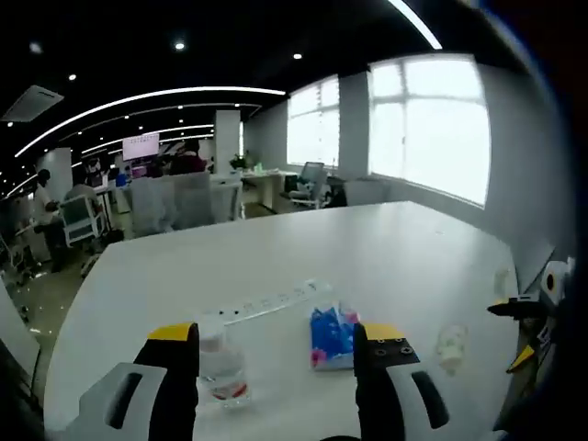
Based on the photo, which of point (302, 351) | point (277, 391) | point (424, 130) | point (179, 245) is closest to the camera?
point (277, 391)

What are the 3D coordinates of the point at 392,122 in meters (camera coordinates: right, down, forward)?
(1.307, -1.352, 1.876)

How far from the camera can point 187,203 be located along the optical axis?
91.2cm

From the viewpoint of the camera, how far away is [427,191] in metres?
1.659

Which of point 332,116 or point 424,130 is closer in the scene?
point 424,130

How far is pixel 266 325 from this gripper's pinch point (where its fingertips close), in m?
0.260

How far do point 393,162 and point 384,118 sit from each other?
60.4 centimetres

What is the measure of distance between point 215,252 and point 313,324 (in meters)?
0.404

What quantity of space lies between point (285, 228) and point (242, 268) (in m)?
0.299

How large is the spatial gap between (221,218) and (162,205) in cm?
33.9

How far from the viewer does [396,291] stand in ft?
1.331

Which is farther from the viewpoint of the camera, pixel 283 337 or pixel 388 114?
pixel 388 114

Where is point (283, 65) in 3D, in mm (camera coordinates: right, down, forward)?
(-68, -3092, 2649)

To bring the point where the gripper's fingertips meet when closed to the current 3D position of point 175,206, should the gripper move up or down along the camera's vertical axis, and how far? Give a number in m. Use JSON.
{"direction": "up", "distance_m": 0.183}

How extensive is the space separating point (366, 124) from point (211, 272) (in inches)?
103.74

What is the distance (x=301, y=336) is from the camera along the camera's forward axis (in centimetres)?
32.0

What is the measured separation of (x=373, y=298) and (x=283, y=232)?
0.420 meters

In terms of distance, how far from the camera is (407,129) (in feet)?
5.650

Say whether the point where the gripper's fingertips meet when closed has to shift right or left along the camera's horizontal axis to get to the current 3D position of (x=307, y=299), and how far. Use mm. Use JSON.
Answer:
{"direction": "right", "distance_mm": 47}

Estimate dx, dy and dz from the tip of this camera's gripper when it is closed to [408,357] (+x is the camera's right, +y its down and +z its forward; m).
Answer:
(0.058, 0.007, -0.062)

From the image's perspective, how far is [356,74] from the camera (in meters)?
2.007

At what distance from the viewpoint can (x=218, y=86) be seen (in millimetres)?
3142

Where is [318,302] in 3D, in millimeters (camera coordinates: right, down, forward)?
(67, 153, 400)

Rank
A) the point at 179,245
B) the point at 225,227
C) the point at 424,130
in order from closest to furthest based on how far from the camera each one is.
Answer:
the point at 179,245 < the point at 225,227 < the point at 424,130

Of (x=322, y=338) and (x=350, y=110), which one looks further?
(x=350, y=110)

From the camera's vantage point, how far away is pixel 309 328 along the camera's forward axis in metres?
0.336

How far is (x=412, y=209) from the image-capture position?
3.338 feet
